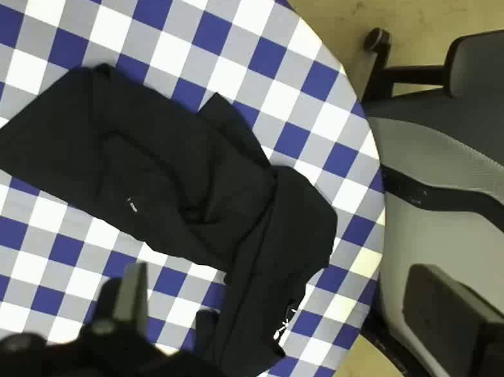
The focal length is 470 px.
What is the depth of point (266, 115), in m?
0.65
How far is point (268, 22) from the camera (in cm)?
60.4
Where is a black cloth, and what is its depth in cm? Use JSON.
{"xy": [164, 168], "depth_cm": 63.1}
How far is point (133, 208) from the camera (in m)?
0.66
